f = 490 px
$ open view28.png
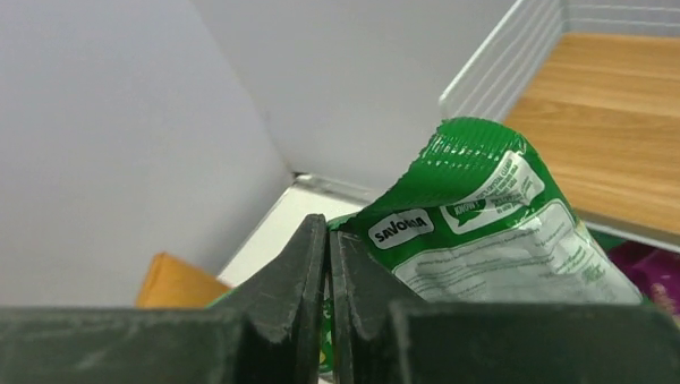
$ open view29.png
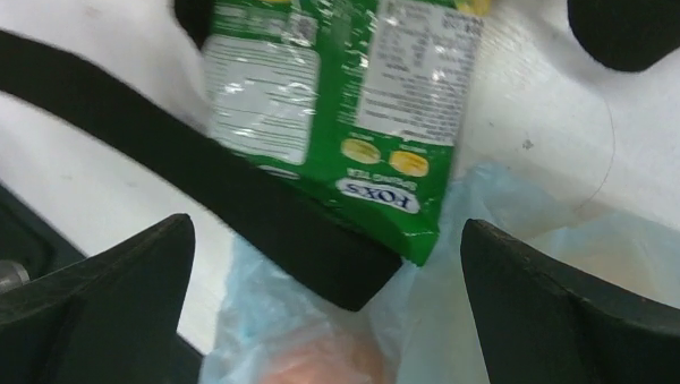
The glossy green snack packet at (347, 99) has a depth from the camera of 0.230 metres.
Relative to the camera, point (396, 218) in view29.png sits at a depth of 0.249 metres.
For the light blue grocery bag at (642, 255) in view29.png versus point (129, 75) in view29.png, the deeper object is point (129, 75) in view29.png.
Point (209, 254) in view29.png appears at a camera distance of 0.302 metres.
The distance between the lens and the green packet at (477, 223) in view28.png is 0.133 metres.
